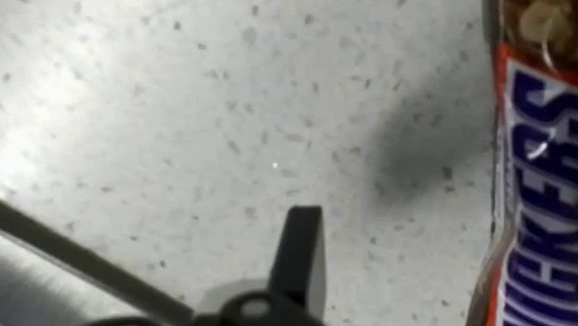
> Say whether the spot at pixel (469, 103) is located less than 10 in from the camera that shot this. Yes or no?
yes
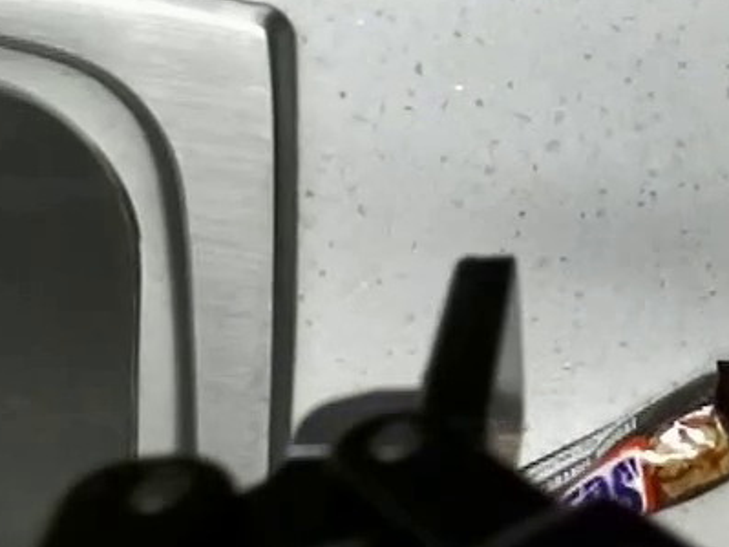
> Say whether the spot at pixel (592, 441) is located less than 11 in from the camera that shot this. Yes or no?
no
